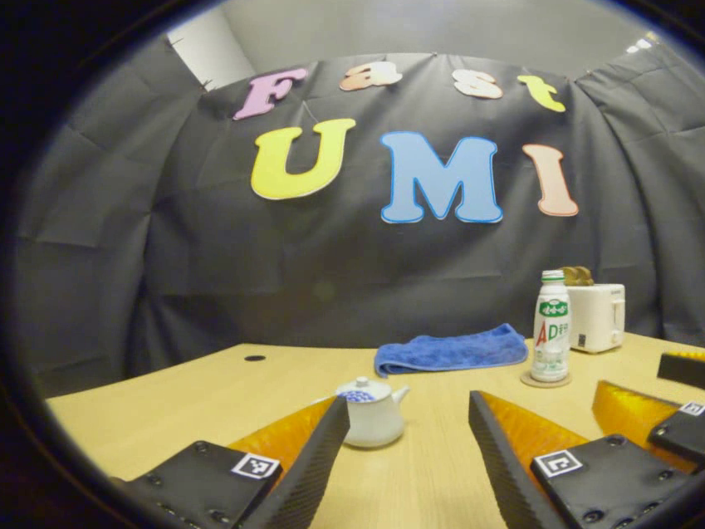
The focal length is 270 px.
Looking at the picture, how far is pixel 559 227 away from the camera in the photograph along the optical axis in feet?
2.052

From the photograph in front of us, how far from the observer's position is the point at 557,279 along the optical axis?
32.5 cm

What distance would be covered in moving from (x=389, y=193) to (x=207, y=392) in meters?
0.704

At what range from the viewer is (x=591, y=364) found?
31.4cm

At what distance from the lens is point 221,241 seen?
2.663 ft

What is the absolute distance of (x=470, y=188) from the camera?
2.241 feet

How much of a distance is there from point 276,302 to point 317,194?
1.224 ft

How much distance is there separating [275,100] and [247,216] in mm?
596

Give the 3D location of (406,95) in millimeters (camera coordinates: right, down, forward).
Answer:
(145, -682, 757)

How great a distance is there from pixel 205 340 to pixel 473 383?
875 mm

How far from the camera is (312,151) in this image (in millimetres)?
781

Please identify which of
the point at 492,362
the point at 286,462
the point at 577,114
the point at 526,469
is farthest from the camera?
the point at 577,114

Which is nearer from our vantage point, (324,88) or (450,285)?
(450,285)

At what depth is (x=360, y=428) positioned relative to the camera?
0.751 feet

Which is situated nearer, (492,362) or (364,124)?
(492,362)

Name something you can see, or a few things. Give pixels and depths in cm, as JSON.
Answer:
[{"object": "teapot", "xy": [369, 413], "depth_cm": 23.2}]

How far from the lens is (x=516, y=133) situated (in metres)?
0.668

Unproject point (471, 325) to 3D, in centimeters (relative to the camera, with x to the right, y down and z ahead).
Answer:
(32.1, 19.2, 66.8)
